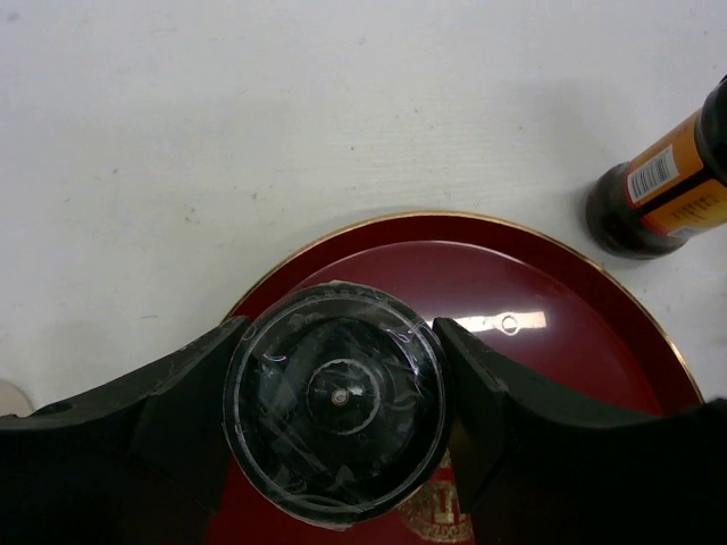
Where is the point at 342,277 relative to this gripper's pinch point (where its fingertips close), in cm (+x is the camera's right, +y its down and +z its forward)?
(-0.3, -1.7, 12.7)

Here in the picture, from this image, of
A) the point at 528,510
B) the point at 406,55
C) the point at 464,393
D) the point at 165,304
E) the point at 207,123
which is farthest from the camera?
the point at 406,55

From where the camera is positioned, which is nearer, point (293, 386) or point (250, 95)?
point (293, 386)

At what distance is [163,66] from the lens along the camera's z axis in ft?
1.012

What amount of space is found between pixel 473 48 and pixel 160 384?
336 millimetres

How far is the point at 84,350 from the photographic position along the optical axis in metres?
0.258

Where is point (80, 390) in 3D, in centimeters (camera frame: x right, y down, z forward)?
(-15.8, 6.4, 25.3)

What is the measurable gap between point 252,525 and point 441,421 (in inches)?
6.95

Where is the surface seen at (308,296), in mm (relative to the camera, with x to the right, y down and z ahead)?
(-13, 5, 126)

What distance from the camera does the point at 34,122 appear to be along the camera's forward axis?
0.291m

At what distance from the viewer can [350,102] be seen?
31.2 centimetres

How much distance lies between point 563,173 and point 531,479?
29.0cm

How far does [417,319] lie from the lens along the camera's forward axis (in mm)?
123

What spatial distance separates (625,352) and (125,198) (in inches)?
13.09

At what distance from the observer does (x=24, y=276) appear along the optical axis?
0.266 metres

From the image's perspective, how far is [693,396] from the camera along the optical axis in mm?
251

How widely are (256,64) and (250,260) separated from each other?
5.76 inches

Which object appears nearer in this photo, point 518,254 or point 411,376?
point 411,376

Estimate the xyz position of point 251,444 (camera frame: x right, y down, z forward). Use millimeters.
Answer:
(-27, 43, 114)

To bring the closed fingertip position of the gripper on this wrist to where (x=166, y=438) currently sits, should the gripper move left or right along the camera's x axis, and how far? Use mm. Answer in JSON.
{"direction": "left", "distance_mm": 33}

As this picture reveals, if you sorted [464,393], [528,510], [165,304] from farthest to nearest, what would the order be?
[165,304]
[464,393]
[528,510]

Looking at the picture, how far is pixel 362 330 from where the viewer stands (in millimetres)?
120

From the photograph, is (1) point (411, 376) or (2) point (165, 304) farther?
(2) point (165, 304)

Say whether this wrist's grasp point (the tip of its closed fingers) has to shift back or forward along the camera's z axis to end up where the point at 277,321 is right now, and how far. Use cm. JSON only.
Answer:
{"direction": "back", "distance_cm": 2.7}

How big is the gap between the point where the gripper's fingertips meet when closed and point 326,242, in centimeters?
11.5

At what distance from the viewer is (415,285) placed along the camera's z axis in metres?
0.280

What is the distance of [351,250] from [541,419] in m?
0.215
